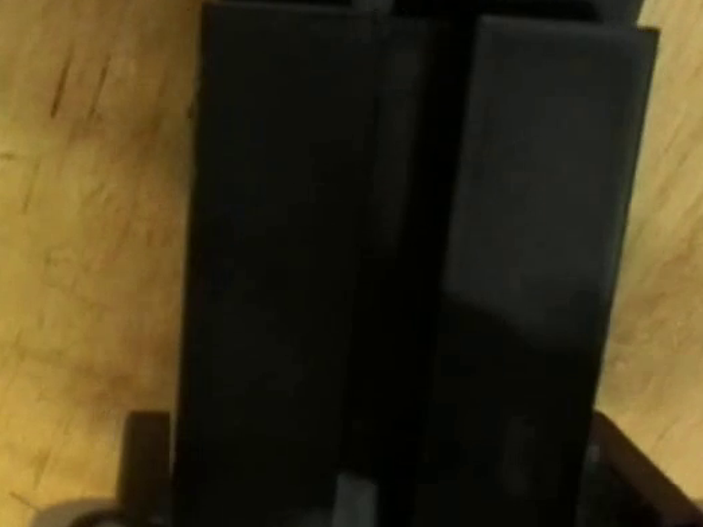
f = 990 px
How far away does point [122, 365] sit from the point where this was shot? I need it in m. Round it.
0.19 metres
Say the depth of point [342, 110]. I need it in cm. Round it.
14 centimetres
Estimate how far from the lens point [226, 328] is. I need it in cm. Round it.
14 centimetres
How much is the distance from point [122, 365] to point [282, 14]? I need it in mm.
84 millimetres
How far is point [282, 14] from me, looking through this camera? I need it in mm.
136 millimetres
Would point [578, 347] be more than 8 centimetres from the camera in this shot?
Yes
